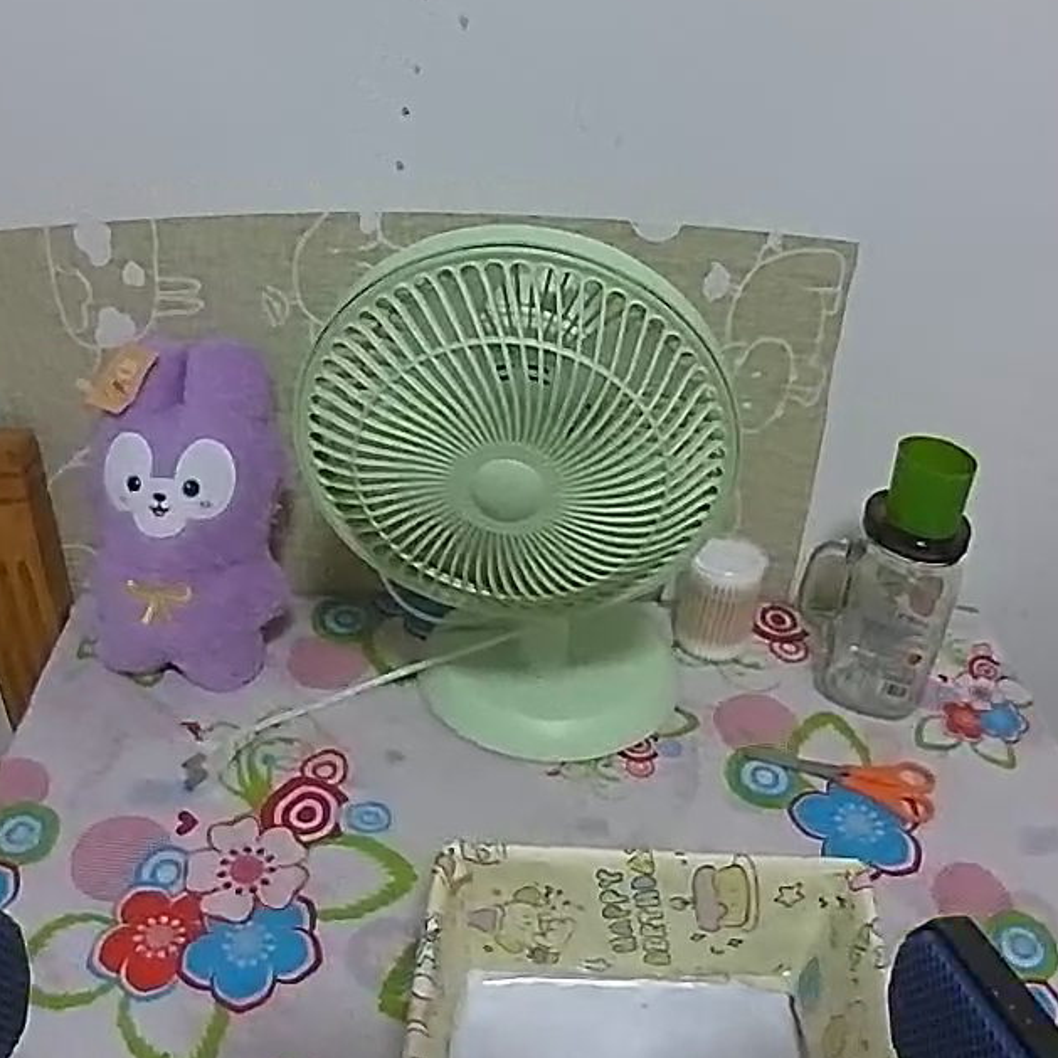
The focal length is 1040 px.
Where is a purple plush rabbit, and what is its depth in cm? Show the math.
Location: (185, 579)
Endpoints: (182, 346), (194, 684)
Size in the image = sqrt((194 - 182)**2 + (684 - 346)**2) = 338 px
Actual size ~ 22.3 cm
Distance from the camera = focal length * actual size / size in the image = 1040 * 22.3 / 338 = 68.6 cm
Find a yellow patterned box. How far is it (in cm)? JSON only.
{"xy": [643, 1042], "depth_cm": 46.1}
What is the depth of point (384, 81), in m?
0.56
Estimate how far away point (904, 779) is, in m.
0.61
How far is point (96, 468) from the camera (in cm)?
64.9
